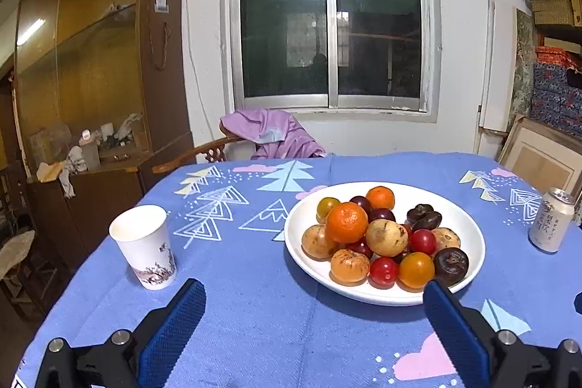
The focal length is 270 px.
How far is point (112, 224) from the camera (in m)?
0.248
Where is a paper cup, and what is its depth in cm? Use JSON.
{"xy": [157, 266], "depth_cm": 26.3}
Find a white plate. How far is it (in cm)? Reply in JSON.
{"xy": [407, 196], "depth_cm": 41.6}
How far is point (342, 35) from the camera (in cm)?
124.9
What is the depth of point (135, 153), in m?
0.984
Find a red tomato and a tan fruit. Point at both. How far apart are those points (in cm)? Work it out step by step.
Red tomato: pixel (383, 269), depth ≈ 26.2 cm
Tan fruit: pixel (386, 237), depth ≈ 25.9 cm
Gap in the image plane ≈ 3.3 cm
Depth gap = 26.2 - 25.9 = 0.3 cm
Total distance = √(gap in the image plane² + depth gap²) = √(3.3² + 0.3²) = 3.3 cm
